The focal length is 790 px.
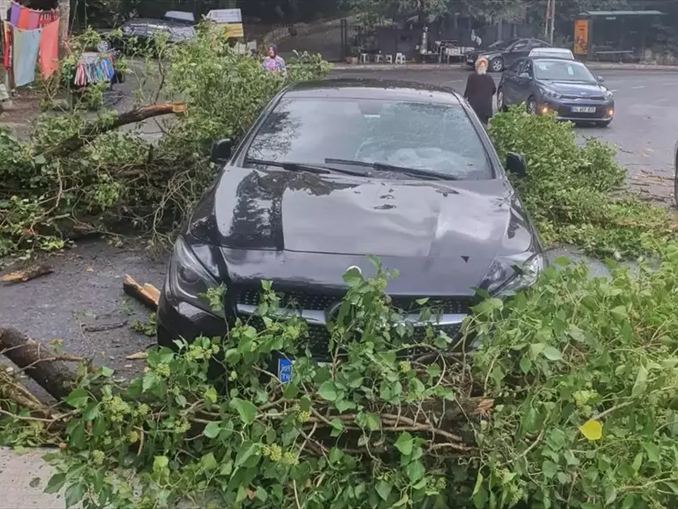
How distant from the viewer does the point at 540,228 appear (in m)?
7.29

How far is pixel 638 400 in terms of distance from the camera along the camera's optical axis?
287 cm

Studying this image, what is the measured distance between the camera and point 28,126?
821 centimetres

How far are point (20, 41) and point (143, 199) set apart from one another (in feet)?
31.0

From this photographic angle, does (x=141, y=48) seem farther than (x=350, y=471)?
Yes

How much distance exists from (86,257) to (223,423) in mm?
4136

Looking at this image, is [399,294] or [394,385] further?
[399,294]

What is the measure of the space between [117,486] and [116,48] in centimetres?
801

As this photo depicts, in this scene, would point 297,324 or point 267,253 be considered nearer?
point 297,324

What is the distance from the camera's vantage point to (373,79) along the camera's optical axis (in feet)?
20.9

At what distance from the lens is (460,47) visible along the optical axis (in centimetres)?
4085

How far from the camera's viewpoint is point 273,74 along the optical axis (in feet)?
26.6

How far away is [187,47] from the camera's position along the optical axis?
734 centimetres

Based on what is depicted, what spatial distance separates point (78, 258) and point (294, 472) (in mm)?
4330

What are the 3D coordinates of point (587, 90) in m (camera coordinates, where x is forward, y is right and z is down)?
(17.80, 5.66, -3.73)

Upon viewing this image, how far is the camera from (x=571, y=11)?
47024 mm

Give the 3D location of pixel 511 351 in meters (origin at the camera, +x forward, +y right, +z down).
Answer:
(3.00, 0.66, 0.37)

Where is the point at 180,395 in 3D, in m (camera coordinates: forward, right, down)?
(2.96, -0.60, 0.53)

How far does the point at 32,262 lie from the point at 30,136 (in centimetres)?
155

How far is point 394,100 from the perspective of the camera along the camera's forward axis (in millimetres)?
5585

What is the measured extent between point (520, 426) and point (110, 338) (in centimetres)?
311

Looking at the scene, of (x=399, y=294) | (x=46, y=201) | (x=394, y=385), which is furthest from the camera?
(x=46, y=201)

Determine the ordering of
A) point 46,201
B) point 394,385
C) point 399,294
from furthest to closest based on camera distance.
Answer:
point 46,201, point 399,294, point 394,385
